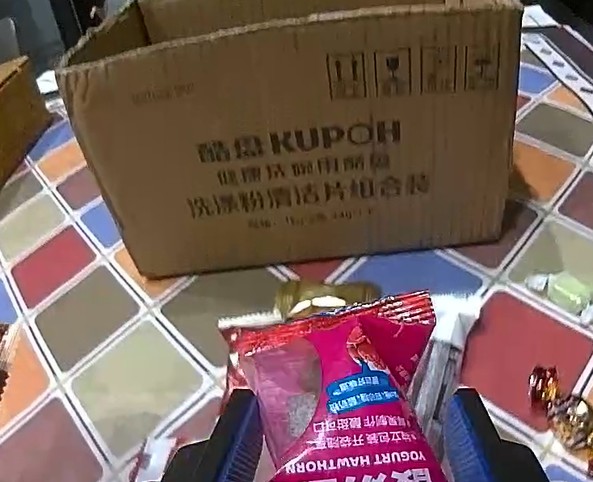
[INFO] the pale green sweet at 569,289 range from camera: 24.5 centimeters
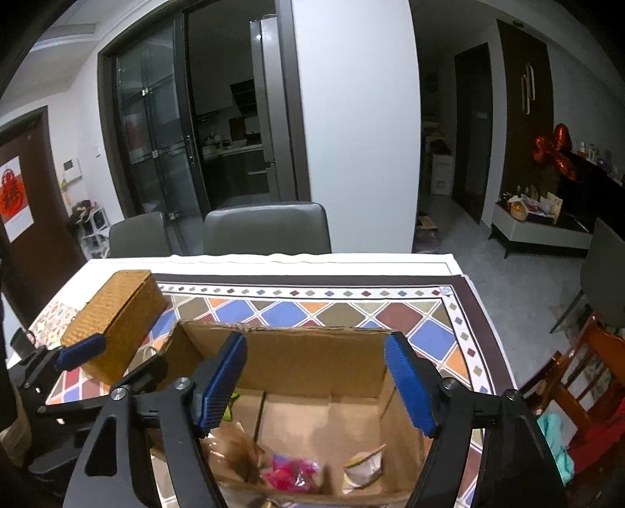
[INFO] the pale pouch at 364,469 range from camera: 17.3 centimeters
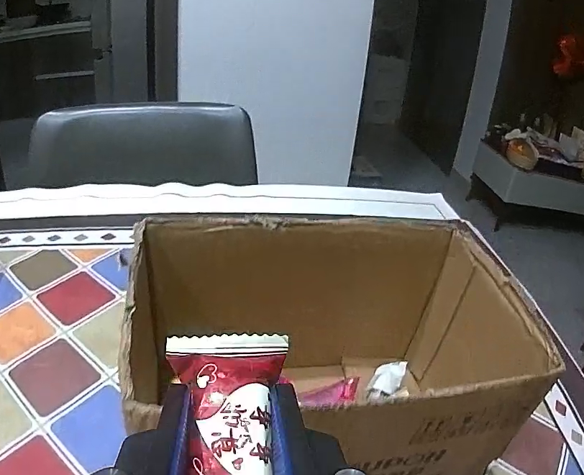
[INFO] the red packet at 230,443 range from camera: 9.5 centimeters
